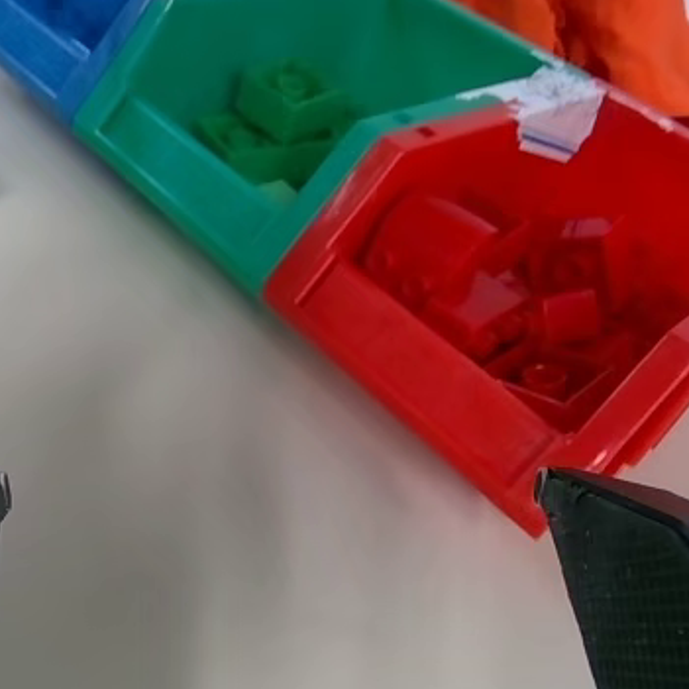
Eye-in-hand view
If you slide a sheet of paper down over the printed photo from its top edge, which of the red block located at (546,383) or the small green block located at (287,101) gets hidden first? the small green block
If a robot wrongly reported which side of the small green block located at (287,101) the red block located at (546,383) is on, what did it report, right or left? left
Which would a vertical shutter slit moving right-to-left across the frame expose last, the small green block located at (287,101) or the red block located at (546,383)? the small green block
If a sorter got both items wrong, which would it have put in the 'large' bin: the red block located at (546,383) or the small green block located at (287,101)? the small green block
